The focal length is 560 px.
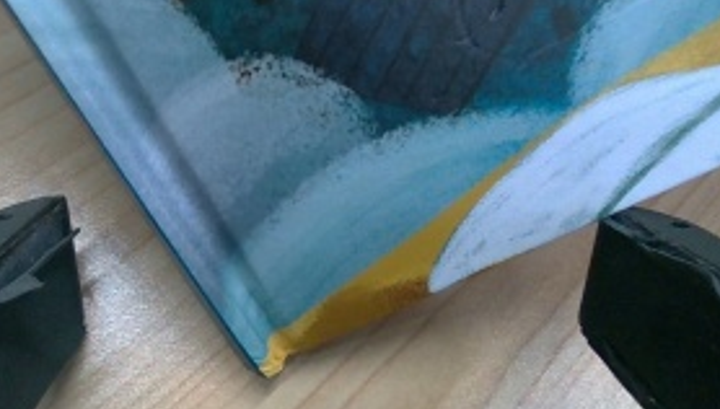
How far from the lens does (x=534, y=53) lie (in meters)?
0.099

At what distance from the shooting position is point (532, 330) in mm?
119

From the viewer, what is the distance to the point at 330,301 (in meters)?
0.095

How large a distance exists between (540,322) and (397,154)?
5.0cm

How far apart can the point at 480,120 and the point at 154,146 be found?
5.7 centimetres

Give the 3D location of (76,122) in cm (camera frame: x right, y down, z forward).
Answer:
(-5.6, -1.6, 10.6)

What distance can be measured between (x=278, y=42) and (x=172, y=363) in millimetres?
58

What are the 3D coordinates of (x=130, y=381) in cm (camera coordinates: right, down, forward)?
(-3.9, 3.0, 9.1)

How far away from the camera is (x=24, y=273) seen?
0.069 meters

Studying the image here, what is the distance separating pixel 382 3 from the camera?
93 millimetres

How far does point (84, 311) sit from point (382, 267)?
0.169ft

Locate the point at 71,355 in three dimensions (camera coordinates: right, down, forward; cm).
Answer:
(-4.9, 2.6, 8.9)

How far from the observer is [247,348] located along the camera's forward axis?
3.82 inches

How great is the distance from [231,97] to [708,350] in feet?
0.255

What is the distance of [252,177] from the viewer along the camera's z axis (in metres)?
0.092

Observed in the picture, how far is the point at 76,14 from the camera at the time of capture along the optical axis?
0.300 ft

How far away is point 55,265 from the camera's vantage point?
75 millimetres

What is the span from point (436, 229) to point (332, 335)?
0.088 feet
